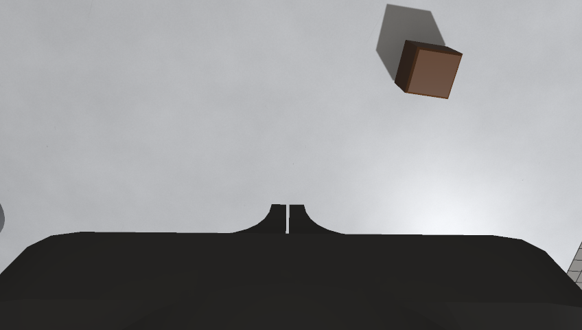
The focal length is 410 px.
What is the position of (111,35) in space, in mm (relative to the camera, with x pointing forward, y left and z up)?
(245, 108, 78)

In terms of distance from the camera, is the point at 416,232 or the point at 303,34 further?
the point at 416,232

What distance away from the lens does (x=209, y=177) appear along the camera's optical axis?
0.943ft

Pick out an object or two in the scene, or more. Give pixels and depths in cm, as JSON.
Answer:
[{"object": "block", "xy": [427, 69], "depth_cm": 23.2}]

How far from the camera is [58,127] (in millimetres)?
269

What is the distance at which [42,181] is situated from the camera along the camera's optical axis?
28.6 cm

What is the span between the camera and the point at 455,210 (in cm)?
30.4

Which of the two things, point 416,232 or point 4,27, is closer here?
point 4,27

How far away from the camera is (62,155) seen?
277 millimetres

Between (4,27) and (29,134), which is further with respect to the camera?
(29,134)

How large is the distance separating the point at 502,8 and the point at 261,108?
0.16 m

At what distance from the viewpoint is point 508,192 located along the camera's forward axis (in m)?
0.30

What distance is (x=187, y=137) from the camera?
27.4cm

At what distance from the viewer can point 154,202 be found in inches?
11.62

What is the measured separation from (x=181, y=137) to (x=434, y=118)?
0.557 ft

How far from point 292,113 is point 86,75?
131 mm

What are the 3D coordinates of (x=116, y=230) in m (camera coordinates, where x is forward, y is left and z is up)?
(0.305, 0.131, -0.049)
